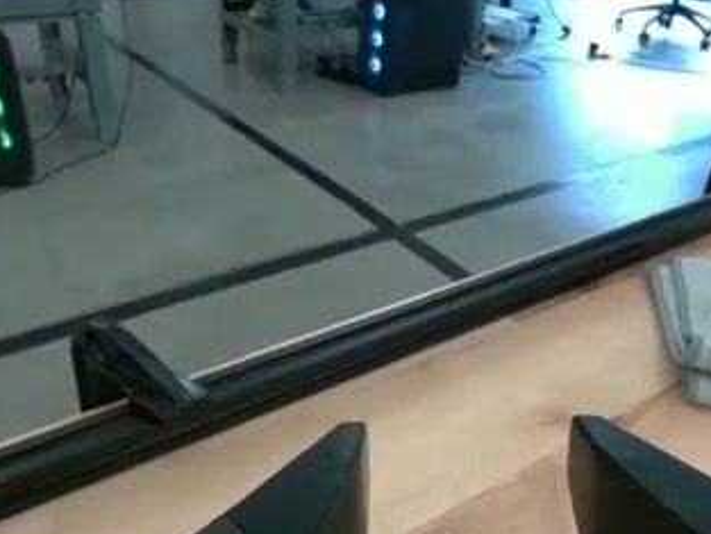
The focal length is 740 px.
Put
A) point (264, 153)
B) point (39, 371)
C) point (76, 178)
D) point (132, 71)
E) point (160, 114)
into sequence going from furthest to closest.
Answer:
point (132, 71) → point (160, 114) → point (264, 153) → point (76, 178) → point (39, 371)

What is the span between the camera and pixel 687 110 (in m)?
3.419

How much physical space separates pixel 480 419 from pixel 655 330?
0.142 m

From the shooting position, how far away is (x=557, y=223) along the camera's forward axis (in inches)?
92.37

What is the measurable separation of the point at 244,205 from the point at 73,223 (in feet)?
1.669

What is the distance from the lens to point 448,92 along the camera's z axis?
3479mm

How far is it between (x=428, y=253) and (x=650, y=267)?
166.3 cm

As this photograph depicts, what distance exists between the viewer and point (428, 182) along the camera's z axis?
2593 mm

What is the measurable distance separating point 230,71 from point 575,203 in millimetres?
1870

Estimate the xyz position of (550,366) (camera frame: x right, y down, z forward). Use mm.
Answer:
(105, 54, 387)

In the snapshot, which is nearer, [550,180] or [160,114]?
[550,180]

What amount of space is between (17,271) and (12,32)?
1265 millimetres

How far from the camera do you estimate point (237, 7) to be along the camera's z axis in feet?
12.097

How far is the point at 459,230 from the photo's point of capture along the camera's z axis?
2.276 m

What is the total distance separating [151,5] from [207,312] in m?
3.134

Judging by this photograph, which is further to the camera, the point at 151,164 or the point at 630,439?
the point at 151,164

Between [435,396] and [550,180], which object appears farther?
[550,180]

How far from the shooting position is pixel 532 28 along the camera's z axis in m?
4.289

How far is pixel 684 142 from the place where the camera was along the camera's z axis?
3.050 m

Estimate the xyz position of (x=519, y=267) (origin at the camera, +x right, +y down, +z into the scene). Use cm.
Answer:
(10.3, 0.0, 45.7)

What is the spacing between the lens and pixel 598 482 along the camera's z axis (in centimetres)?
8.9

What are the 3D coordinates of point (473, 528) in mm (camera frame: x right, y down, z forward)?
(48, 106, 290)

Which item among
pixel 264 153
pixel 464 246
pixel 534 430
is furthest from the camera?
pixel 264 153
